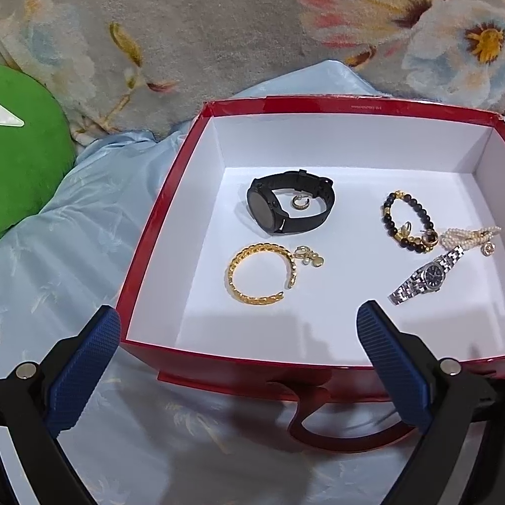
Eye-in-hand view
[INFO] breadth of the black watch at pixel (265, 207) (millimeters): 84
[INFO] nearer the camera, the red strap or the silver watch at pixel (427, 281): red strap
